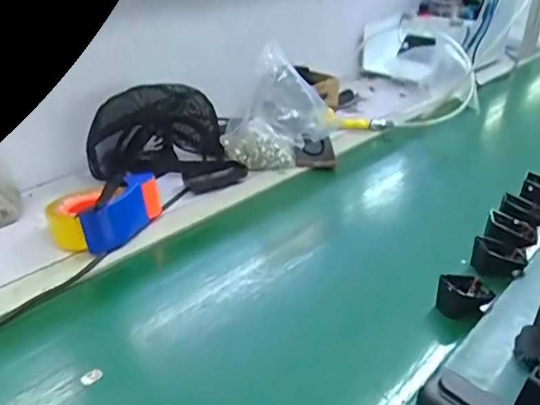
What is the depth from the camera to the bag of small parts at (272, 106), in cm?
96.7
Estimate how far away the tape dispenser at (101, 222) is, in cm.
77.5
